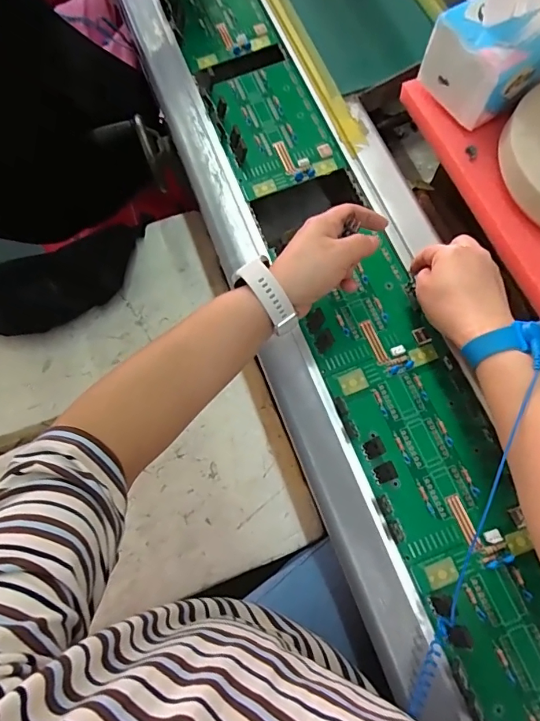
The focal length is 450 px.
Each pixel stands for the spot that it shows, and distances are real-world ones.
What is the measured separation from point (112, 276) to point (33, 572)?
0.543 m

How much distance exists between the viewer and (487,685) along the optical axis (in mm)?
348

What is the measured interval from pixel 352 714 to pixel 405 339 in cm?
30.1

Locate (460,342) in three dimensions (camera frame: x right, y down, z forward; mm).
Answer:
(148, -14, 350)

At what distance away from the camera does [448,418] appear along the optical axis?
1.361 feet

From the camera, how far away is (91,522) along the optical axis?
304 mm

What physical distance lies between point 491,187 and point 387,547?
1.163 ft

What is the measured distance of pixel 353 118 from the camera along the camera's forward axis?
1.690 feet

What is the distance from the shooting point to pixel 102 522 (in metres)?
0.314

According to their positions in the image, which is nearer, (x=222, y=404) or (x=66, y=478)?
(x=66, y=478)

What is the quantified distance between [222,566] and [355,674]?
0.255 metres

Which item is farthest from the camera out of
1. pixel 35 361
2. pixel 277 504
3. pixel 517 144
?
pixel 35 361

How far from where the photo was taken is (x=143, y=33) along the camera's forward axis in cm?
58.0

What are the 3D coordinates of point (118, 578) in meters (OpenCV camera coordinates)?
(-0.202, 0.291, 0.600)

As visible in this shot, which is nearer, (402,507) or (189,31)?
(402,507)

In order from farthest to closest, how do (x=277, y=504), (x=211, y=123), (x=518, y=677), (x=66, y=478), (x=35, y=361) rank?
(x=35, y=361) > (x=277, y=504) > (x=211, y=123) > (x=518, y=677) > (x=66, y=478)

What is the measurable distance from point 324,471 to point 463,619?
15.8 cm

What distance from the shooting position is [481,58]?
40.2 cm

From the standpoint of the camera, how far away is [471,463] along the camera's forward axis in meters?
0.399

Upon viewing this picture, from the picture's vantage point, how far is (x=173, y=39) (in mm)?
587

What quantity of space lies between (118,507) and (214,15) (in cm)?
62.2

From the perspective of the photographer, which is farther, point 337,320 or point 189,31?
point 189,31

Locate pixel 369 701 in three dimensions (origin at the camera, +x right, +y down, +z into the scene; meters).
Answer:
(0.062, 0.214, 0.283)
